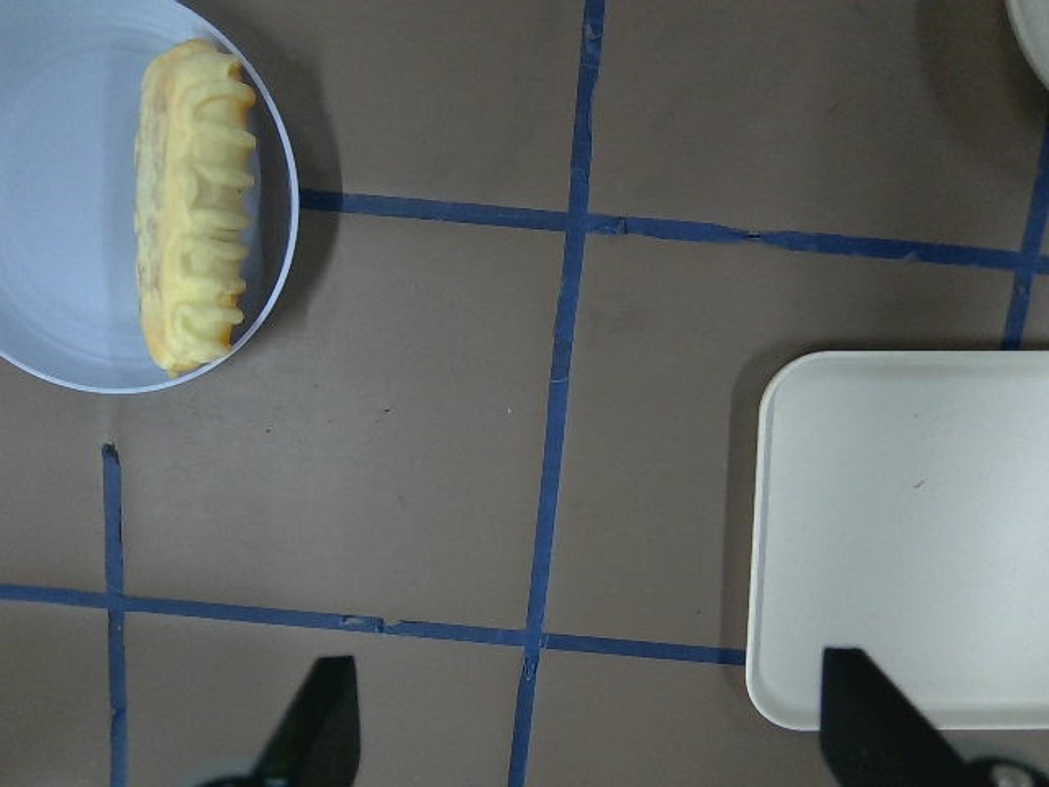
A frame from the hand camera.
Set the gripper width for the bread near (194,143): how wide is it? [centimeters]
I'd estimate 5.2cm.
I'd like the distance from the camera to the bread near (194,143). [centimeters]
Looks like 33.2cm.
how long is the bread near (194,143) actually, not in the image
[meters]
around 0.149m
